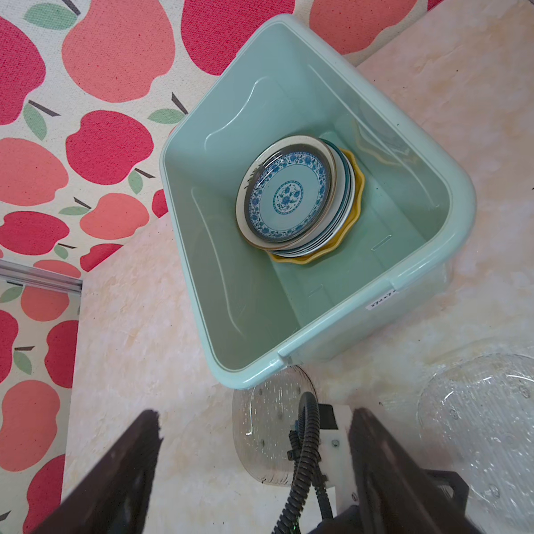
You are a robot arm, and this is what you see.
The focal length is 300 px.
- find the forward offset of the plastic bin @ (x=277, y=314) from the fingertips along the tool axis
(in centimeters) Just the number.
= 27.8
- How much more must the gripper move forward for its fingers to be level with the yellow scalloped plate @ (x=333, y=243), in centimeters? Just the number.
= 32.5
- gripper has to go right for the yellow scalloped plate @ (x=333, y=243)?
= Yes
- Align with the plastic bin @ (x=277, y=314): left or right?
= right
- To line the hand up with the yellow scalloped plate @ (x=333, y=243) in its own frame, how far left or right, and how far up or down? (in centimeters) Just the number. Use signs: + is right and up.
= (12.0, -9.1)
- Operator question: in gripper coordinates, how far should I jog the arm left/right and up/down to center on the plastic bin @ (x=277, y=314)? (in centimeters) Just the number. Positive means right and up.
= (3.8, -17.1)
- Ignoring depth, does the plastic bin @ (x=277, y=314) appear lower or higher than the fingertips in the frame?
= Higher
